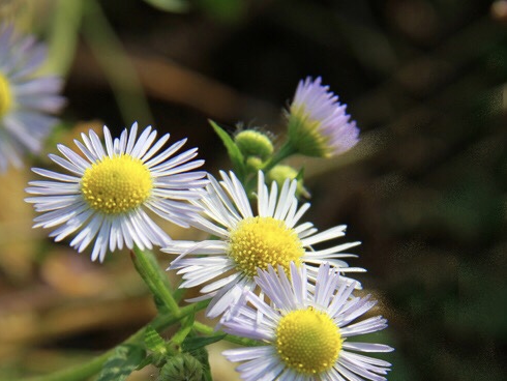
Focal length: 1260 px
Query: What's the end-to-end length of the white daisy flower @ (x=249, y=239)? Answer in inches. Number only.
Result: 0.7
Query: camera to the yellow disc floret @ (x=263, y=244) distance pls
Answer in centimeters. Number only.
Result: 11.8
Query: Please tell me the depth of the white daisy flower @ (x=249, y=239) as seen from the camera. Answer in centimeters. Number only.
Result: 11.8
